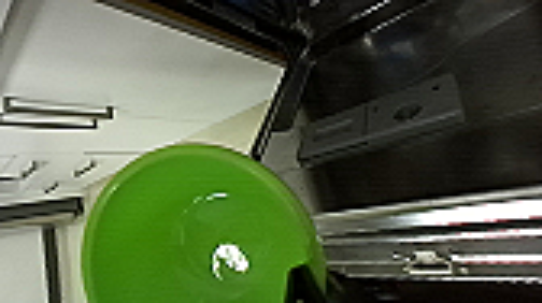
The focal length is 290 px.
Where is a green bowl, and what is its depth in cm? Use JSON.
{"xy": [195, 233], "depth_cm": 20.1}
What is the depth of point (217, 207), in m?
0.20
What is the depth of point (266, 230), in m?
0.18
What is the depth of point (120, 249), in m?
0.18
